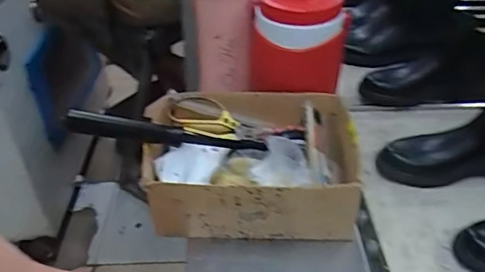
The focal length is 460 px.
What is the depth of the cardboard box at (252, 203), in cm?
64.9
